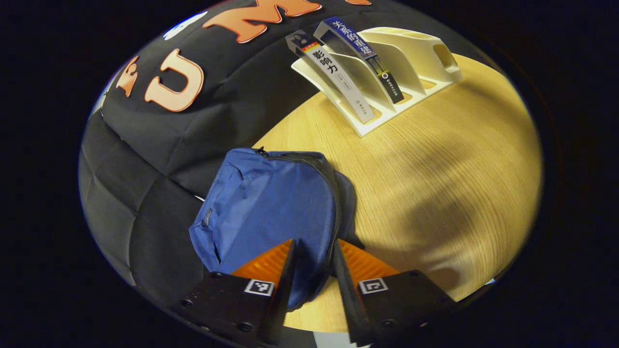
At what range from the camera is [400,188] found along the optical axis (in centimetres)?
16.8

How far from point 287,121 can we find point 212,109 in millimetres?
343

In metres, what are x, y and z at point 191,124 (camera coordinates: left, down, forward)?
(0.535, -0.282, 0.515)

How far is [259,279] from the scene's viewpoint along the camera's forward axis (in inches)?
2.91

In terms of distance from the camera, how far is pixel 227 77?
40.8 cm

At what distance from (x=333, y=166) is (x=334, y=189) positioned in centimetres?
11.2

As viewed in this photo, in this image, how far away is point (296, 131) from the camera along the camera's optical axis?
0.48 m

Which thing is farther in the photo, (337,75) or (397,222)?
(337,75)

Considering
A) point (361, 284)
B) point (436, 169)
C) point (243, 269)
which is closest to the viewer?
point (361, 284)

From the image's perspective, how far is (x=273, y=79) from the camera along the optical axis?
0.47m

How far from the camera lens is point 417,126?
188 mm

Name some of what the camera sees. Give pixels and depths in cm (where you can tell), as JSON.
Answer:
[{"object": "blue schoolbag", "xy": [271, 212]}, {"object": "wooden desk", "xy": [435, 183], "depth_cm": 13.8}, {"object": "dark-spine book", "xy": [367, 58]}, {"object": "white-spine book", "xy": [338, 79], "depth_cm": 20.4}]

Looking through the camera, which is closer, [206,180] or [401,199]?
[401,199]

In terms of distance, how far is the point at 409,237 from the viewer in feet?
0.42

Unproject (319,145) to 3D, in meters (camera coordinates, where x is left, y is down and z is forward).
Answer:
(-0.027, -0.084, 0.340)

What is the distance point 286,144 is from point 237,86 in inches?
14.10

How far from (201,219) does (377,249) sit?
0.41 metres

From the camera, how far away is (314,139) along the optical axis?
0.37 m
